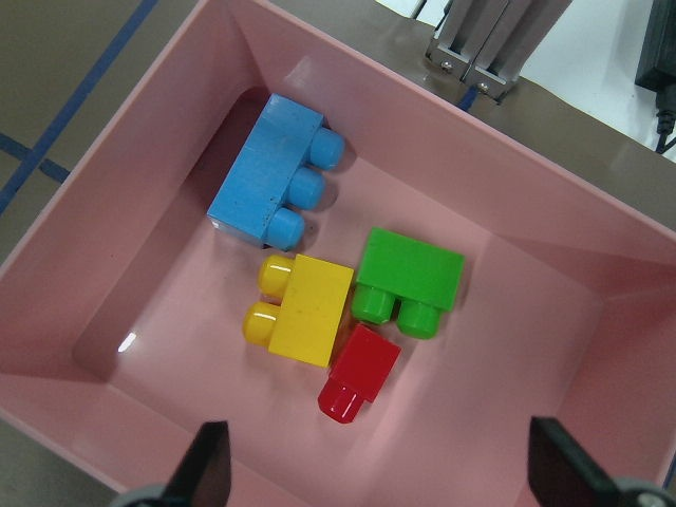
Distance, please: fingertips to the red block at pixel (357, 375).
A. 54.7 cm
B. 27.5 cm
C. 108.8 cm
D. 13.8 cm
D
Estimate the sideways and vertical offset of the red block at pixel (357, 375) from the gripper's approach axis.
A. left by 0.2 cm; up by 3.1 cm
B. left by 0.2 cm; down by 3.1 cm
B
